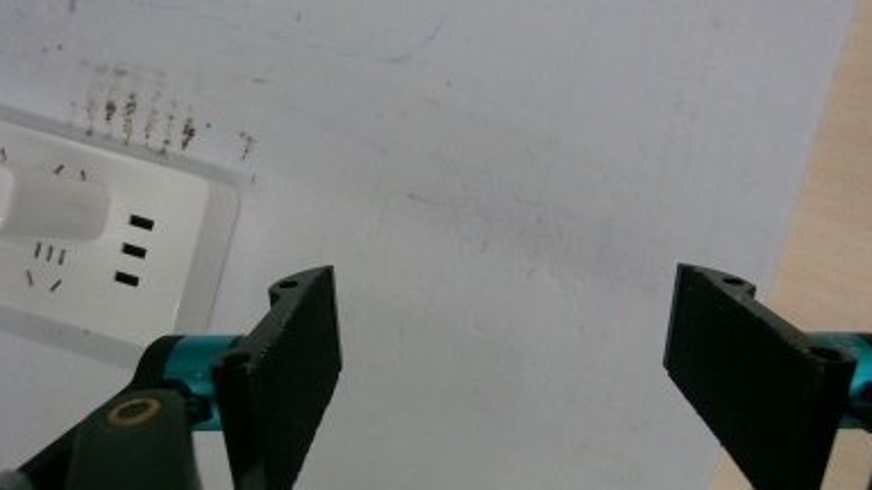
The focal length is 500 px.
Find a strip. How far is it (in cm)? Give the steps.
Location: (94, 250)
Endpoints: (47, 317), (95, 149)
Span in pixels = √((95 - 47)² + (317 - 149)²) = 175 px
Actual span ≈ 8.4 cm
Distance = focal length · actual span / span in pixels = 500 · 8.4 / 175 = 24.0 cm
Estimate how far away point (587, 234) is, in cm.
24.7
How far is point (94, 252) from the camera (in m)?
0.235
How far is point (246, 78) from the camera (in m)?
0.259
